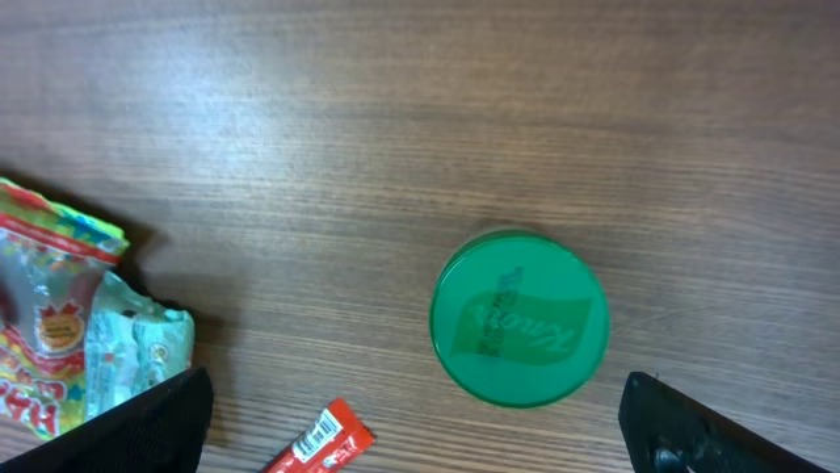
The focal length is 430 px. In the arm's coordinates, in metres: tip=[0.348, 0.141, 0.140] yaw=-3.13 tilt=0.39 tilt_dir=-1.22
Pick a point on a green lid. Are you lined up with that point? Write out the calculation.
Green lid: pixel (520, 314)
Going straight down, the gripper lands at: (440, 318)
Offset right in the picture ~ 0.029 m
Offset up in the picture ~ 0.003 m
Picture right, in the arm's axes = (cos(yaw), sin(yaw)) = (cos(-3.13), sin(-3.13)) = (-1.000, -0.012)
Picture up, in the arm's axes = (-sin(yaw), cos(yaw)) = (0.012, -1.000)
Move = offset right * picture right + offset up * picture up = 0.029 * (-1.000, -0.012) + 0.003 * (0.012, -1.000) = (-0.029, -0.003) m
New position = tip + move = (0.348, 0.141) + (-0.029, -0.003) = (0.319, 0.138) m
Distance to move = sqrt((-0.029)**2 + (-0.003)**2) = 0.029 m
Lined up (within 0.02 m)? 0.029 >= 0.02, so no
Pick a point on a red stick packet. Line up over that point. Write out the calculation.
Red stick packet: pixel (334, 442)
Going straight down, the gripper lands at: (440, 318)
Offset right in the picture ~ -0.072 m
Offset up in the picture ~ -0.100 m
Picture right, in the arm's axes = (cos(yaw), sin(yaw)) = (cos(-3.13), sin(-3.13)) = (-1.000, -0.012)
Picture up, in the arm's axes = (-sin(yaw), cos(yaw)) = (0.012, -1.000)
Move = offset right * picture right + offset up * picture up = -0.072 * (-1.000, -0.012) + (-0.100) * (0.012, -1.000) = (0.071, 0.101) m
New position = tip + move = (0.348, 0.141) + (0.071, 0.101) = (0.419, 0.242) m
Distance to move = sqrt(0.071**2 + 0.101**2) = 0.123 m
Lined up to begin with (within 0.02 m)? 0.123 >= 0.02, so no
